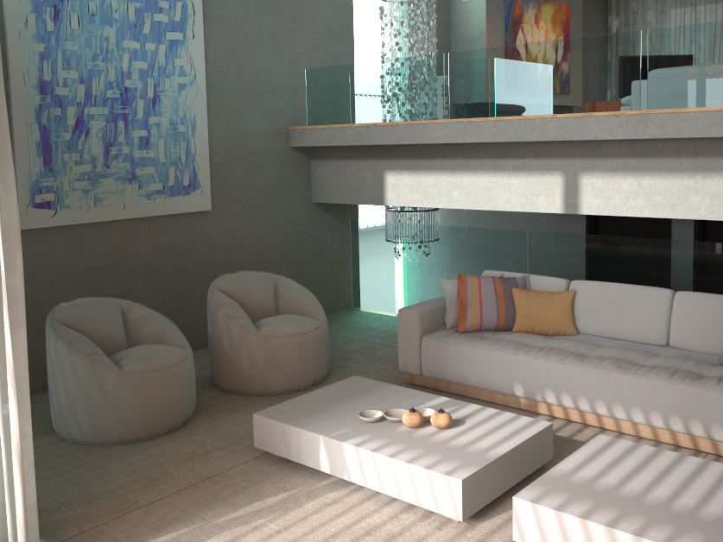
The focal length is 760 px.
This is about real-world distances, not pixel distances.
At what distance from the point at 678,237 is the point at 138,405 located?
5022mm

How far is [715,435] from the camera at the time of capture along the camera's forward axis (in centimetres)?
429

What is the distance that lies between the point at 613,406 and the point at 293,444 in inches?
75.9

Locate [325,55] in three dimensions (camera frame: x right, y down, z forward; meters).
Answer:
(-0.37, -2.21, 7.70)

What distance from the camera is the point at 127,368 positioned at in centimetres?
474

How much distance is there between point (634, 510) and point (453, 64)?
413 centimetres

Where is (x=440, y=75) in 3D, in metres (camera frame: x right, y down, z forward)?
(0.68, -1.67, 6.42)

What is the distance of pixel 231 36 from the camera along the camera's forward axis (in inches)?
267

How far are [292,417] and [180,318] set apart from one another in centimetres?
258

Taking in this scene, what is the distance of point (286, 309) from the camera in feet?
19.8

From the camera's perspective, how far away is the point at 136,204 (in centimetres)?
618

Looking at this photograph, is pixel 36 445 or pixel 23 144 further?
pixel 23 144

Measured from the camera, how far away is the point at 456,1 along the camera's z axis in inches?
363

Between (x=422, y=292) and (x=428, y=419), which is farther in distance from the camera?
(x=422, y=292)

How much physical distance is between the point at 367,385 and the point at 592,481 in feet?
5.77

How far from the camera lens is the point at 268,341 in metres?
5.49

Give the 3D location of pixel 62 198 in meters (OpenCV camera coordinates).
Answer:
(-2.24, -0.55, 5.70)

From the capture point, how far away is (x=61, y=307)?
16.5 ft

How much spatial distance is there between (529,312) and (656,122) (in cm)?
157

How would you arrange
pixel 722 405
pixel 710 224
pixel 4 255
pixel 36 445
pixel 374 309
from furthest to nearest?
pixel 374 309, pixel 710 224, pixel 36 445, pixel 722 405, pixel 4 255

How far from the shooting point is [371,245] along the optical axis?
7991mm

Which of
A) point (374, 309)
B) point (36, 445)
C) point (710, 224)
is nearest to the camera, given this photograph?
point (36, 445)

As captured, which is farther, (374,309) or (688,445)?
(374,309)
